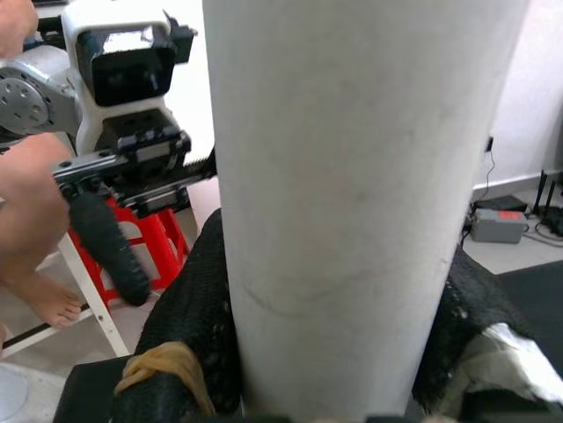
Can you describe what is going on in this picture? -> A large off-white cylinder fills the middle of the view, between two dark, textured gripper fingers. Another robot arm with a black gripper is at the upper left, near a person's bare legs and a red plastic stool. On the right are a pale wall, a cable and a small grey box on the floor.
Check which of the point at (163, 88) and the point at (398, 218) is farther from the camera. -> The point at (163, 88).
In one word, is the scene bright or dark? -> Bright
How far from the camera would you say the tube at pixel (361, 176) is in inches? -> Approximately 1.9 inches.
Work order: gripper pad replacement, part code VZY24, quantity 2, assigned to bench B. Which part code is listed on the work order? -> VZY24
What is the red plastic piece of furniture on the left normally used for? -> It is a stool, normally used for sitting on.
